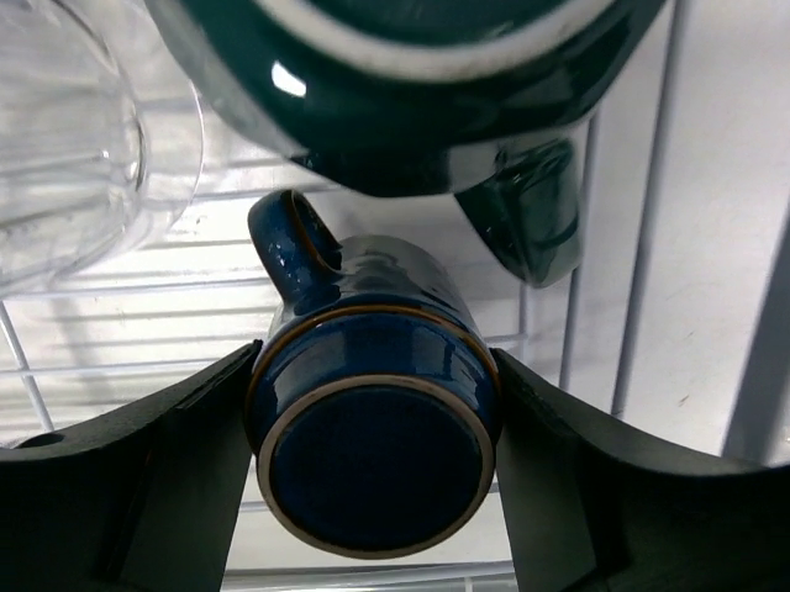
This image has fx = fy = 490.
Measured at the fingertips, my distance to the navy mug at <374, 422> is 0.053 m.
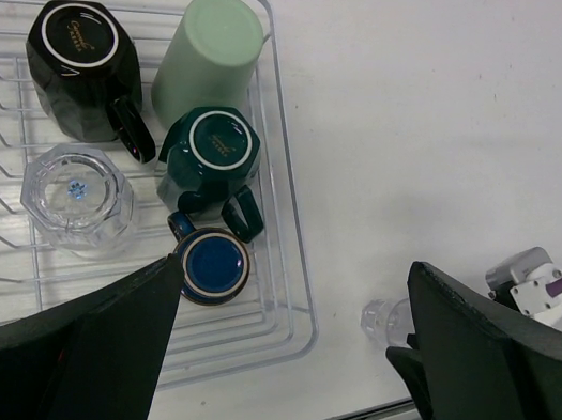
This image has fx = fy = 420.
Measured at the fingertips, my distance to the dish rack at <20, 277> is 0.336 m.
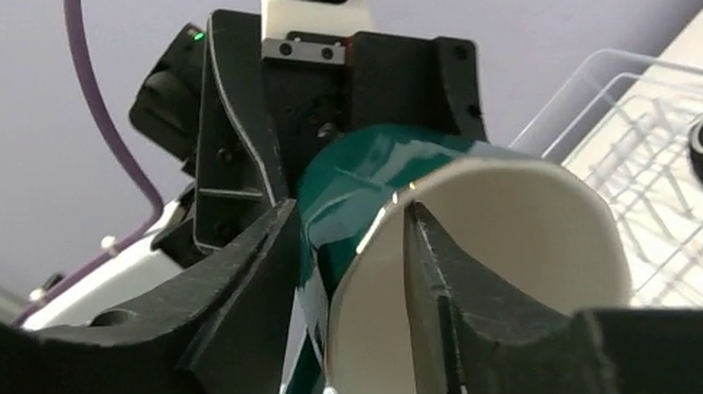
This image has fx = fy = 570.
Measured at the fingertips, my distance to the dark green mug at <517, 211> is 0.043 m.
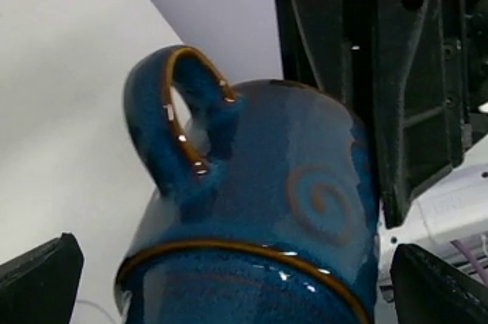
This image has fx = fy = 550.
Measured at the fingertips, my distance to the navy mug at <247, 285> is 0.041 m.
